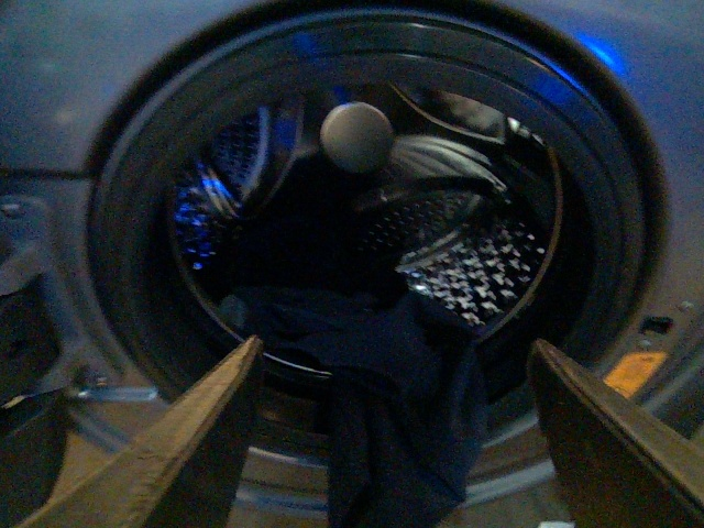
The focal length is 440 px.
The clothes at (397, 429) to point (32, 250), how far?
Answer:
12.1 inches
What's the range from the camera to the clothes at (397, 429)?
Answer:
15.4 inches
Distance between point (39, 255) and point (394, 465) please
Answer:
12.2 inches
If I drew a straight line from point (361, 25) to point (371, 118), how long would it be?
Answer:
17.4 inches
